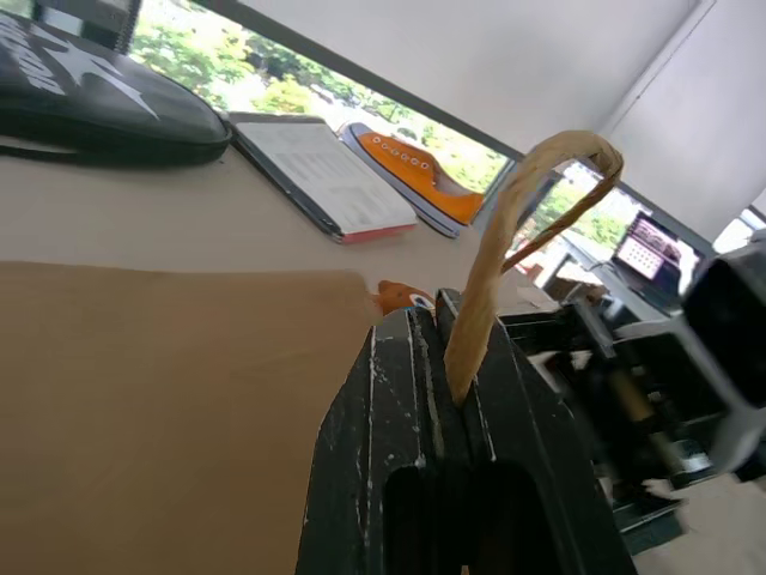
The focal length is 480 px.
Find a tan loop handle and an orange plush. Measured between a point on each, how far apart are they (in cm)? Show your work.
Tan loop handle: pixel (469, 338), depth ~ 6.6 cm
Orange plush: pixel (395, 296), depth ~ 42.7 cm
Offset in the image plane ~ 0.1 cm
Depth offset = 42.7 - 6.6 = 36.1 cm
Distance = sqrt(offset in the image plane**2 + depth offset**2) = sqrt(0.1**2 + 36.1**2) = 36.1 cm
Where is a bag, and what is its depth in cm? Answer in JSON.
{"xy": [134, 125], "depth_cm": 39.1}
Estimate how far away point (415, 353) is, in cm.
7.1
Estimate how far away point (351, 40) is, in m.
0.797
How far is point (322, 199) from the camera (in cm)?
52.1
